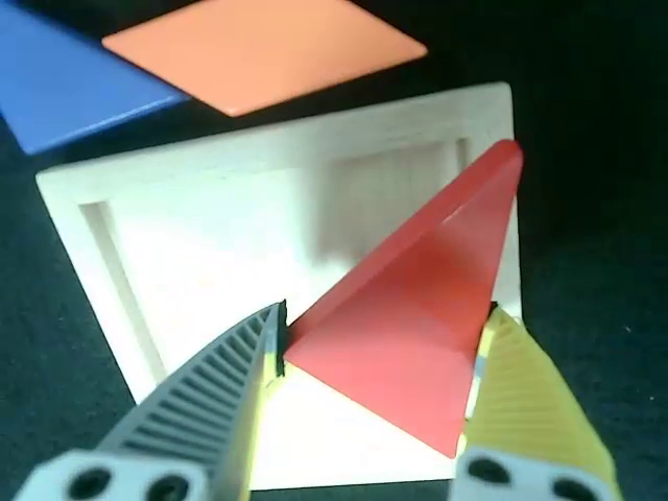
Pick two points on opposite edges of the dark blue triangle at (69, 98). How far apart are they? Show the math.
Real span ~ 3.2 cm
Endpoints: (42, 152), (99, 42)
Span in the image = sqrt((99 - 42)**2 + (152 - 42)**2) = 124 px
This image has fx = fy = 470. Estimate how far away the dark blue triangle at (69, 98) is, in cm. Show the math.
Distance = focal length * real span / span in the image = 470 * 3.2 / 124 = 12.1 cm
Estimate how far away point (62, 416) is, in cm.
17.7
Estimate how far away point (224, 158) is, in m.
0.124
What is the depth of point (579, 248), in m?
0.131
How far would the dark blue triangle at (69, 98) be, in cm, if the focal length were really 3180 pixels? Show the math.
Distance = focal length * real span / span in the image = 3180 * 3.2 / 124 = 82.1 cm
